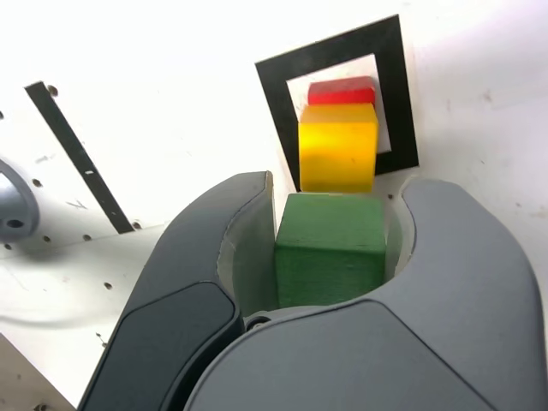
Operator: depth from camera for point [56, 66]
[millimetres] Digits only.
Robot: 259
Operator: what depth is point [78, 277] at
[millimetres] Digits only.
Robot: 381
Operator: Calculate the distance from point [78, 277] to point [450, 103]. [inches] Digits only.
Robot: 16.0
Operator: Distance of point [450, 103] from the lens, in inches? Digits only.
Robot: 9.0
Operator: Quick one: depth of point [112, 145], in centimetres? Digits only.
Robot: 28.7
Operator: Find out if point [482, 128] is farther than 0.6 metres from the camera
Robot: No
